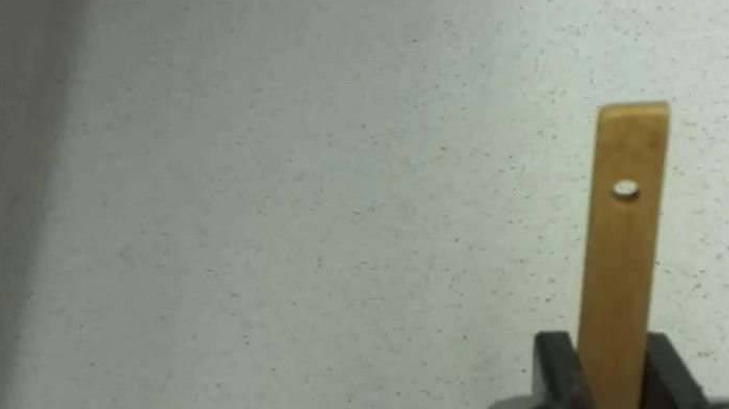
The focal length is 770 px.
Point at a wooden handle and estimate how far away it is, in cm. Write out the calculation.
Location: (628, 149)
Endpoints: (583, 282), (650, 289)
Apparent size = sqrt((650 - 583)^2 + (289 - 282)^2) = 67 px
Actual size: about 1.3 cm
Distance from the camera = focal length * actual size / apparent size = 770 * 1.3 / 67 = 14.9 cm
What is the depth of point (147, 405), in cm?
44.3
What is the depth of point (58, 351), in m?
0.477
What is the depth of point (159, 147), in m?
0.498
